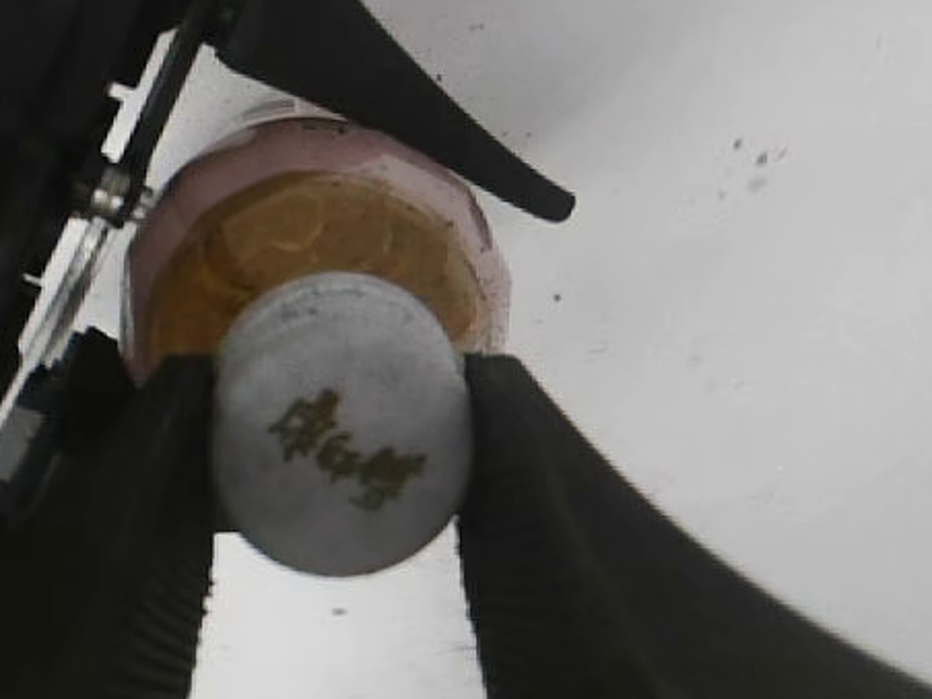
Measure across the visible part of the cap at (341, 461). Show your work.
Physical size ≈ 3.3 cm
Opposite edges: (341, 273), (341, 576)
Size in pixels = 576 − 273 = 303 px
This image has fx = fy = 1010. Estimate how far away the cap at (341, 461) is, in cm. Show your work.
Depth = focal length × physical size ÷ size in pixels = 1010 × 3.3 ÷ 303 = 11.0 cm
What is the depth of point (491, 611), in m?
0.101
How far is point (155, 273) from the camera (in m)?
0.150
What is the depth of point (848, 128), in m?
0.323
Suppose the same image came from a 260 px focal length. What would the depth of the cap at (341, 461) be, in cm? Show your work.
Depth = focal length × physical size ÷ size in pixels = 260 × 3.3 ÷ 303 = 2.8 cm
